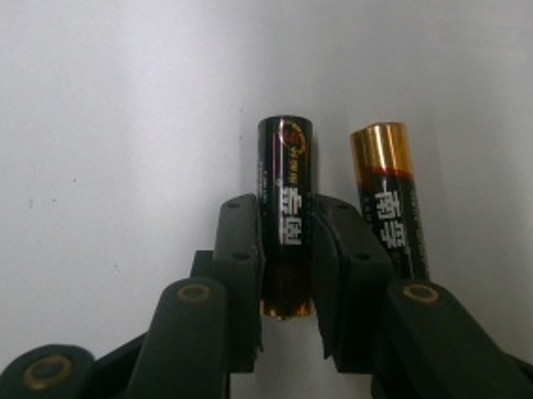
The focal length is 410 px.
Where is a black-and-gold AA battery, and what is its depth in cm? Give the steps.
Position in the image: (381, 151)
Edges: (362, 206), (414, 198)
Apparent span = sqrt((414 - 362)^2 + (206 - 198)^2) = 53 px
Actual span ≈ 1.3 cm
Depth = focal length * actual span / apparent span = 410 * 1.3 / 53 = 10.1 cm
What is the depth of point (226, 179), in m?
0.112
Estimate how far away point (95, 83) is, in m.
0.113
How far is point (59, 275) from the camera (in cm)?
10.9
